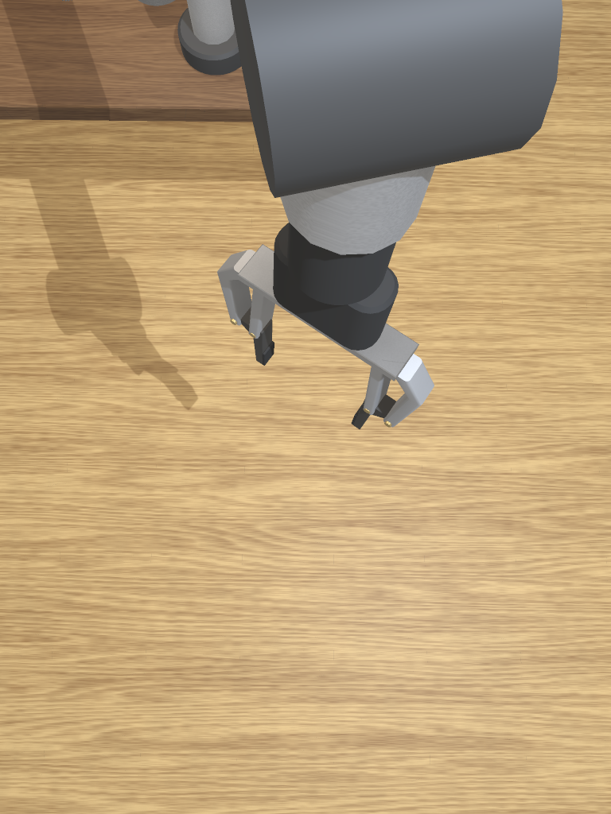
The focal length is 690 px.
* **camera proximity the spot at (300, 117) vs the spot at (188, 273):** the spot at (300, 117)
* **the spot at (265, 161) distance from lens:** 211 millimeters
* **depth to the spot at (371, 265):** 277 millimeters
